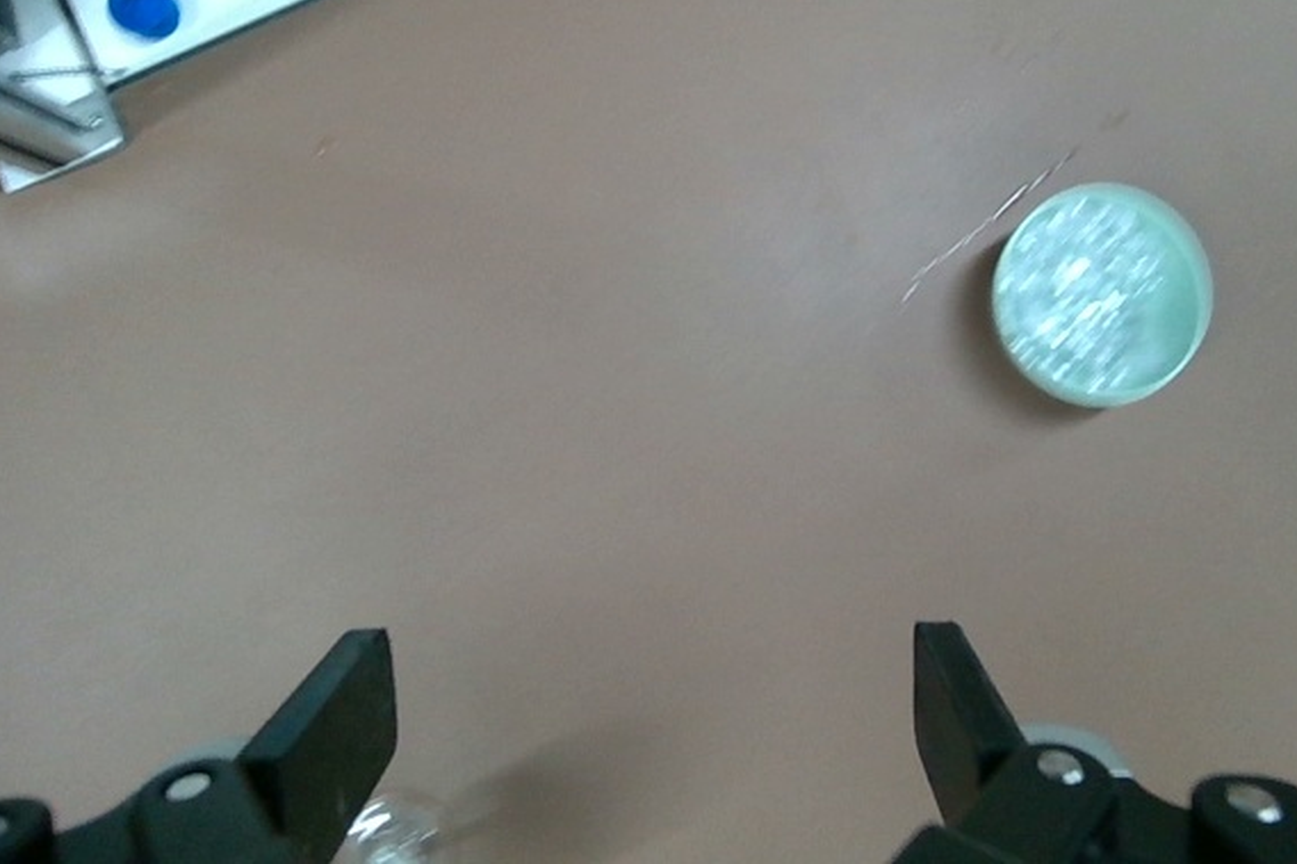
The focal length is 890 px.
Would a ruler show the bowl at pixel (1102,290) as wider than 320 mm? No.
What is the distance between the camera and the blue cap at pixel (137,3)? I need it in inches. 23.5
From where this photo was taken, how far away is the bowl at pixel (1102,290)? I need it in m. 0.575
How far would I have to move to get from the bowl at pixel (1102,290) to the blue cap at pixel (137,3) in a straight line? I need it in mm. 677
